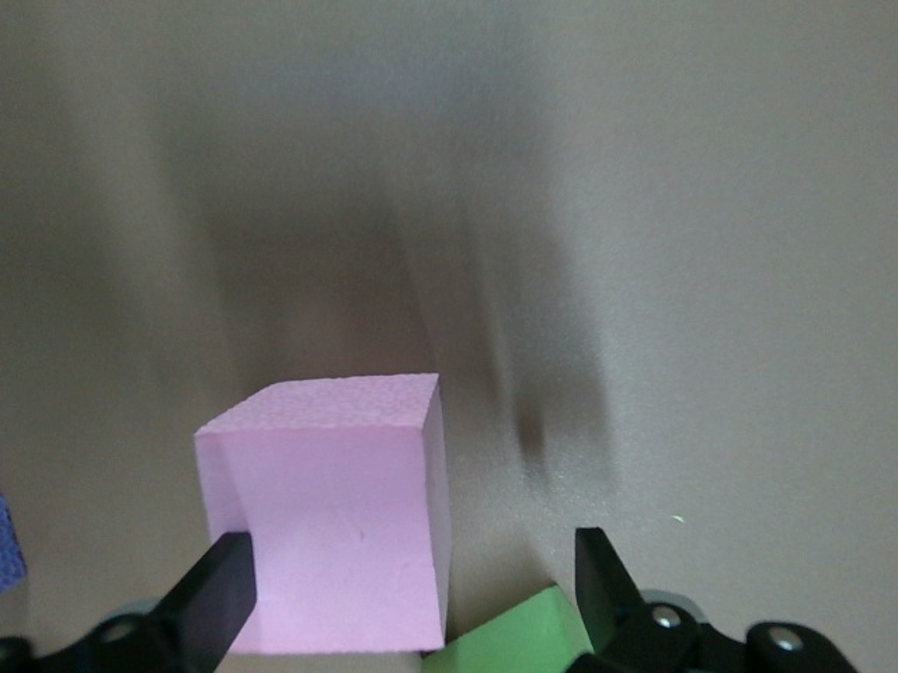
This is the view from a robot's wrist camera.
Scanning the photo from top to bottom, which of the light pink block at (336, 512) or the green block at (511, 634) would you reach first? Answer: the light pink block
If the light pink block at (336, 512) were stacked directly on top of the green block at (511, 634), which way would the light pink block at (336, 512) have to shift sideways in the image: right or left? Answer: right
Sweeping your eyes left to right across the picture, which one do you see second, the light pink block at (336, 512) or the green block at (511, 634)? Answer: the green block
